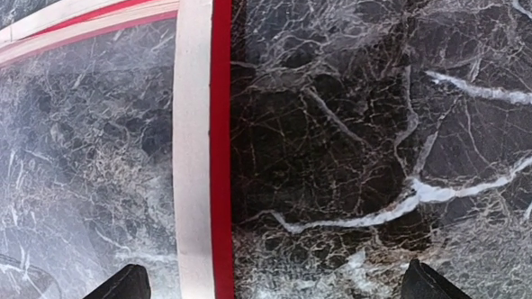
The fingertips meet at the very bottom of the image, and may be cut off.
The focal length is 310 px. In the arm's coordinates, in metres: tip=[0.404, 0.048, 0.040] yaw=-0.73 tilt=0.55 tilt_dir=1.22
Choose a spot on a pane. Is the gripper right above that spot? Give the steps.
Pane: at (83, 122)
Where the gripper would land: (291, 258)
Error right in the picture: about -0.117 m
Error up in the picture: about 0.062 m
Picture right, in the arm's axes = (cos(yaw), sin(yaw)) = (cos(-0.73), sin(-0.73)) = (0.745, -0.667)
Picture up, in the arm's axes = (-sin(yaw), cos(yaw)) = (0.667, 0.745)
Move = error right * picture right + error up * picture up = -0.117 * (0.745, -0.667) + 0.062 * (0.667, 0.745) = (-0.046, 0.124) m
Goal = tip + move = (0.404, 0.048) + (-0.046, 0.124) = (0.358, 0.172) m
Length of the move = sqrt((-0.046)^2 + 0.124^2) = 0.132 m
Lined up (within 0.02 m)? 0.132 >= 0.02, so no
